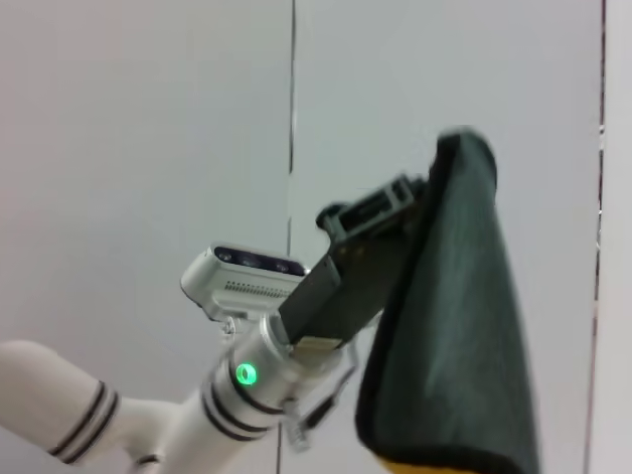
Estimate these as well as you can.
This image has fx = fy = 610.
[request] Please tell me the depth of point (300, 336) as seen from the camera.
[reply] 393mm
[request] What distance is point (32, 252) from the camera at?
[reply] 683mm
[request] Measure the straight-line distance from point (300, 336) to point (32, 252).
[reply] 422mm
[request] Depth of point (567, 17) from the viewer?
[reply] 751mm
[request] Depth estimate for point (616, 163), please.
[reply] 726mm
